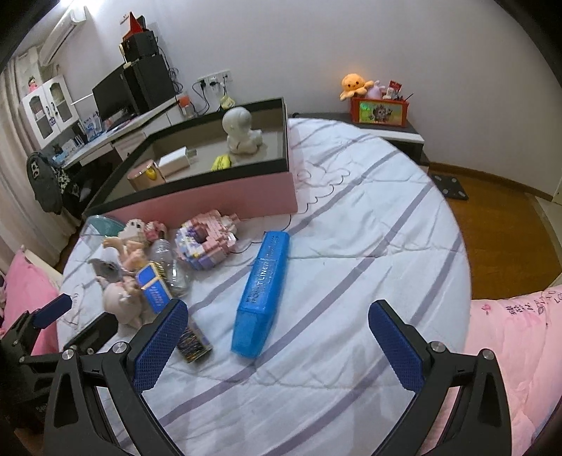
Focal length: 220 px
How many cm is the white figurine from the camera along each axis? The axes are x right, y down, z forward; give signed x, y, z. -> (-5.1, -15.0, 27.0)
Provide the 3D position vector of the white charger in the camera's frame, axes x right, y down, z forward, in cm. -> (-15.8, -12.8, 29.8)
